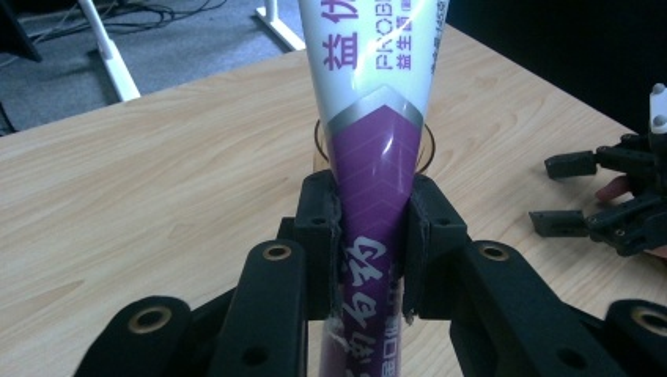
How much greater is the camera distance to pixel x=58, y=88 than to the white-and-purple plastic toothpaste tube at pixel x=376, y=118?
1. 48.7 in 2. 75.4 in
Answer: 1. 48.7 in
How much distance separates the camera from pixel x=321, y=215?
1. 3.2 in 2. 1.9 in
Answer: 1. 3.2 in
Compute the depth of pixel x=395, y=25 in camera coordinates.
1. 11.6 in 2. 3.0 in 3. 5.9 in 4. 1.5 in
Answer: 2. 3.0 in
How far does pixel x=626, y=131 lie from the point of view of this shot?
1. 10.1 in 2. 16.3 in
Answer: 2. 16.3 in
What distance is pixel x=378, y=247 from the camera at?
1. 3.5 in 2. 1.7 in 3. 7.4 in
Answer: 1. 3.5 in
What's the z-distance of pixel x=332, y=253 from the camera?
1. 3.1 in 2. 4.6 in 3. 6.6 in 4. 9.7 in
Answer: 1. 3.1 in
